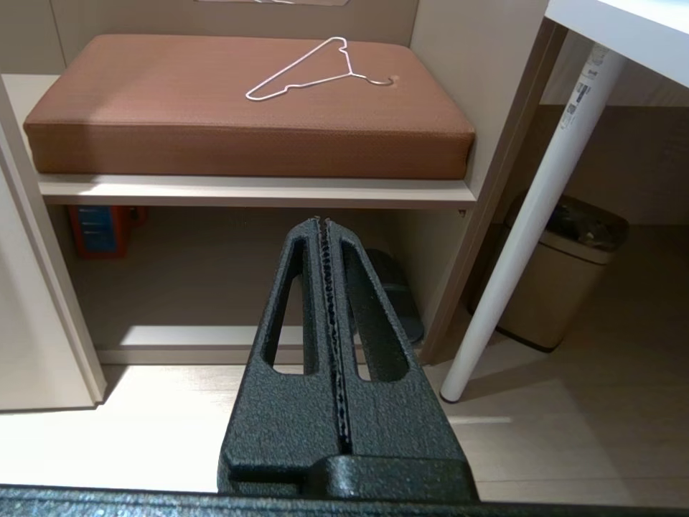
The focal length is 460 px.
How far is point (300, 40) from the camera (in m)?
0.981
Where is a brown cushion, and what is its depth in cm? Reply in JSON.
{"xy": [245, 115], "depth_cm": 69.7}
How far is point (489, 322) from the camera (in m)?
0.757
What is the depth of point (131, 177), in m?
0.725
